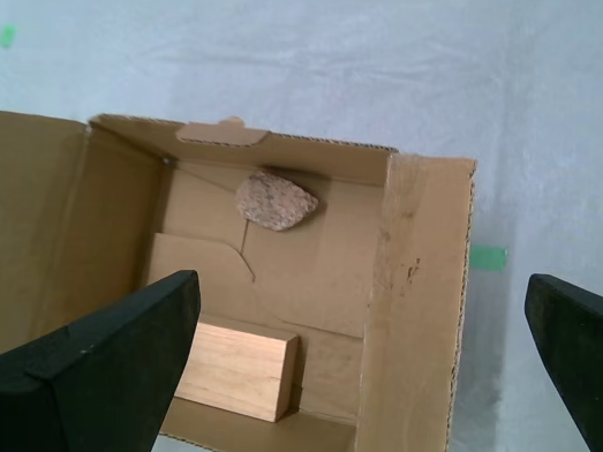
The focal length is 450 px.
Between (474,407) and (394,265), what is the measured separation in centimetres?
16.9

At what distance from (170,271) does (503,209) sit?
11.40 inches

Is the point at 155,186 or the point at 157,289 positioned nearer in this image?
the point at 157,289

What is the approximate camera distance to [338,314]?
36.4 cm

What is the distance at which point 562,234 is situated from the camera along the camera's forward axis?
33.7cm

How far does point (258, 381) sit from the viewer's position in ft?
1.112

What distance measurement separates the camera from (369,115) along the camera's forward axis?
1.279ft

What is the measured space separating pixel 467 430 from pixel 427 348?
175 mm

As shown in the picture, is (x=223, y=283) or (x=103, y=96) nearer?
(x=223, y=283)

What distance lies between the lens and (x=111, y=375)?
72 millimetres

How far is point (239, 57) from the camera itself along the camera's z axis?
431 millimetres

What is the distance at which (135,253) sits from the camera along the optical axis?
40.6 cm

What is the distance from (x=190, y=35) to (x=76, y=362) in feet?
1.465

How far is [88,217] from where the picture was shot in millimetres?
349

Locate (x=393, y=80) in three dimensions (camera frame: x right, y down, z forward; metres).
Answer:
(0.083, -0.130, 0.389)

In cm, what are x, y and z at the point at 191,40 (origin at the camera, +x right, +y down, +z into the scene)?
(-11.0, -18.6, 44.7)

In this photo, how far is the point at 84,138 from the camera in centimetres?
33.5

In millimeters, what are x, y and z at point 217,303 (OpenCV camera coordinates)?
(-72, 67, 391)

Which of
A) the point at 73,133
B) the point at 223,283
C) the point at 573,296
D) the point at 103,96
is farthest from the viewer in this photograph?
the point at 103,96

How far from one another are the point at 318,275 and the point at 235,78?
0.205 meters

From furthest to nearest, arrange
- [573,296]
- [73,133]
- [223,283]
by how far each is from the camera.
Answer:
[223,283] > [73,133] > [573,296]

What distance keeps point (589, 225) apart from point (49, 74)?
542mm

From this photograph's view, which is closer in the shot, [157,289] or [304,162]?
[157,289]
